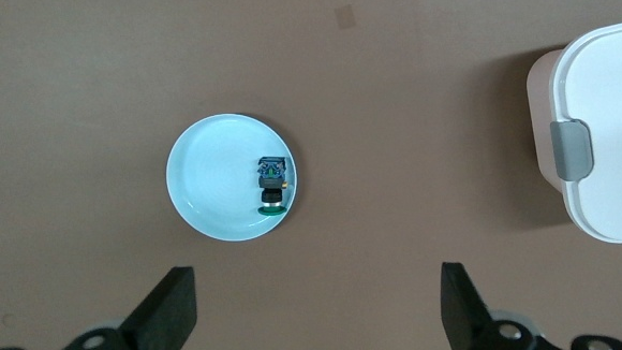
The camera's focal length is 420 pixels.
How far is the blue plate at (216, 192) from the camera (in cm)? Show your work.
Actual size ≈ 18.3 cm
Edge pixels: (166, 177), (296, 177)
Apparent size = 296 - 166 = 130 px
Distance from the camera = focal length × actual size / apparent size = 420 × 18.3 / 130 = 59.1 cm
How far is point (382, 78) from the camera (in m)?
0.578
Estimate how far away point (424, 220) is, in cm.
60.2
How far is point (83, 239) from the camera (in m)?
0.615
